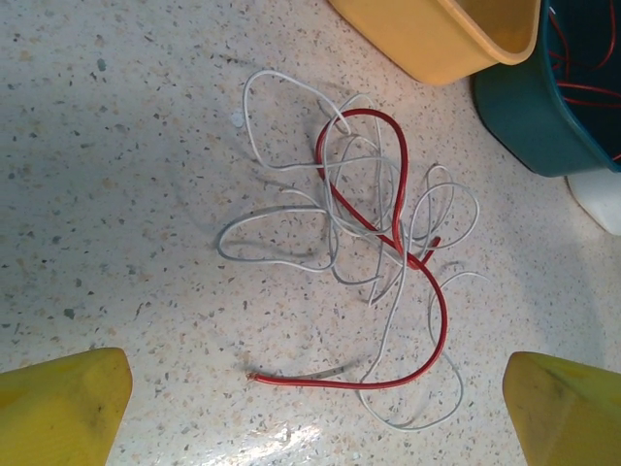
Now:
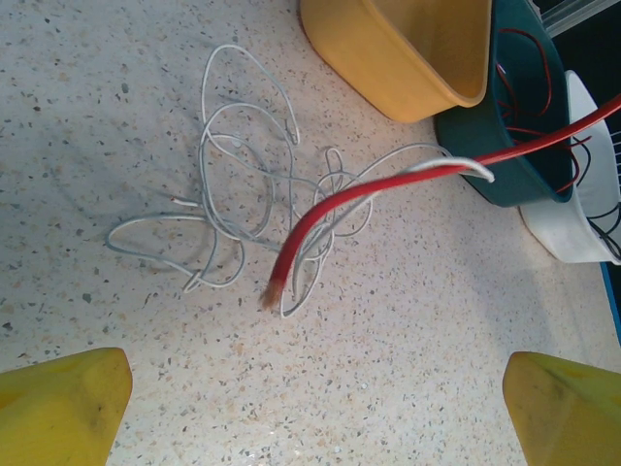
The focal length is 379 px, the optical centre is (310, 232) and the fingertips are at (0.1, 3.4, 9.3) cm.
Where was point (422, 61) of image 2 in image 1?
[462, 14]
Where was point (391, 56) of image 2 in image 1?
[420, 7]
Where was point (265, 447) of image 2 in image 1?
[276, 459]
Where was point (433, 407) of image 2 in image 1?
[462, 403]
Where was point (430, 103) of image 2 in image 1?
[467, 62]
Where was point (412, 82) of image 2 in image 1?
[447, 39]
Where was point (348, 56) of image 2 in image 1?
[370, 9]
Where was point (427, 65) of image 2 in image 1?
[467, 19]
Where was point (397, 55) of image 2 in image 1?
[428, 5]
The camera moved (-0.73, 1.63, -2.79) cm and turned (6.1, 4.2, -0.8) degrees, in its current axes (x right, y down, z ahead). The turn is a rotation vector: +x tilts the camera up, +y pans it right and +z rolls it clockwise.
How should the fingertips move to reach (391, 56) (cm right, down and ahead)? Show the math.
Match in image 1: (420, 7)
Lens distortion: small
Corrected for the turn = (420, 7) rotated by (-6.1, -4.2, 0.8) degrees = (388, 63)
Disparity in y = 63 - 56 = 7 px, too small to triangulate
Depth ≈ 25.4 cm
Right of the camera = (x - centre x) * depth / focal length = (391 - 310) * 25.4 / 379 = 5.4 cm
Down from the camera = (y - centre y) * depth / focal length = (56 - 232) * 25.4 / 379 = -11.8 cm
Offset = (right, down, depth) - fingertips = (5.4, -11.8, 25.4) - (0.1, 3.4, 9.3) = (5.3, -15.2, 16.1) cm
Between the fingers? no
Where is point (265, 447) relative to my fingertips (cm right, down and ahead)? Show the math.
Match in image 1: (276, 459)
Lens distortion: small
Corrected for the turn = (276, 459) rotated by (-6.1, -4.2, 0.8) degrees = (240, 520)
Disparity in y = 520 - 447 = 73 px
Pixels from centre = 520 - 232 = 288 px
Depth = (focal length * move down - pixels from centre * move ahead) / disparity = (379 * 1.63 - 288 * (-2.79)) / 73 = (617.77 - (-803.52)) / 73 = 1421.29 / 73 = 19.5 cm
Right of the camera = (x - centre x) * depth / focal length = (265 - 310) * 19.5 / 379 = -2.3 cm
Down from the camera = (y - centre y) * depth / focal length = (447 - 232) * 19.5 / 379 = 11.1 cm
Offset = (right, down, depth) - fingertips = (-2.3, 11.1, 19.5) - (0.1, 3.4, 9.3) = (-2.4, 7.7, 10.2) cm
Between the fingers? no
